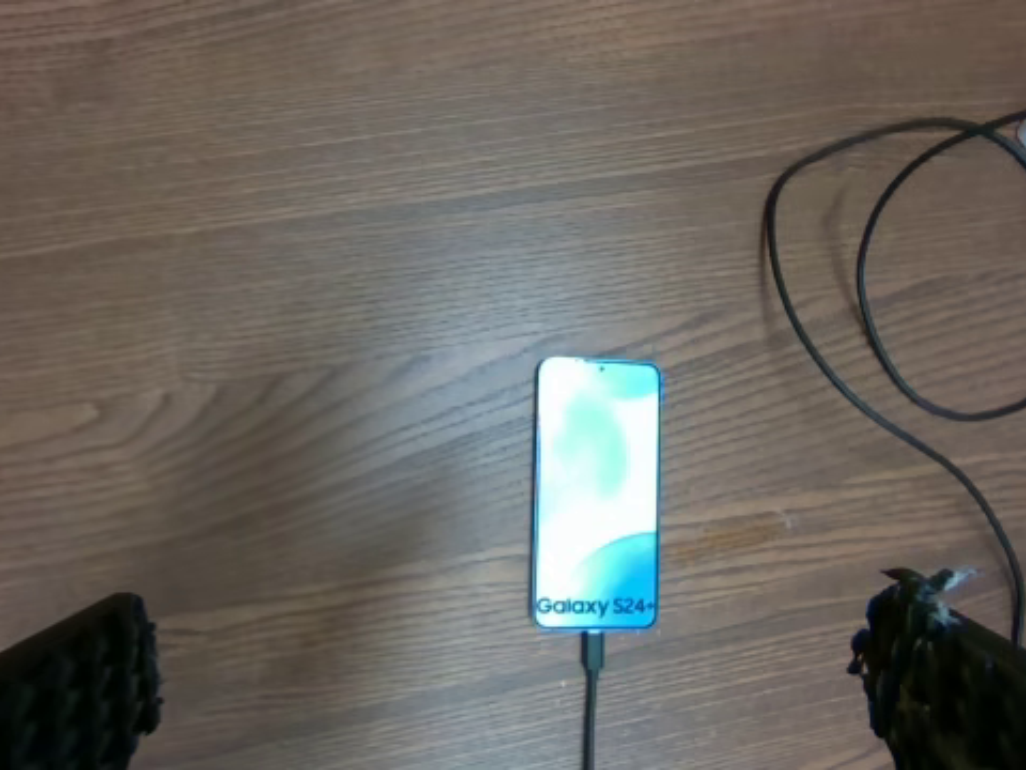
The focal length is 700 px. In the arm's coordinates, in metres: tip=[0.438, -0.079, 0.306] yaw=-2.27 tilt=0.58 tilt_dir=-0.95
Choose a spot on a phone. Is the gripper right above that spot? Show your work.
Phone: pixel (597, 495)
Where the gripper would land: (403, 498)
Offset right in the image ≈ 0.113 m
Offset up in the image ≈ 0.002 m
Image right, in the arm's axes = (cos(yaw), sin(yaw)) = (cos(-2.27), sin(-2.27)) = (-0.644, -0.765)
Image up, in the arm's axes = (-sin(yaw), cos(yaw)) = (0.765, -0.644)
Move = offset right × image right + offset up × image up = 0.113 × (-0.644, -0.765) + 0.002 × (0.765, -0.644) = (-0.071, -0.088) m
Goal = tip + move = (0.438, -0.079) + (-0.071, -0.088) = (0.367, -0.167) m
Length of the move = √((-0.071)² + (-0.088)²) = 0.113 m
Lined up (within 0.02 m)? 0.113 ≥ 0.02, so no
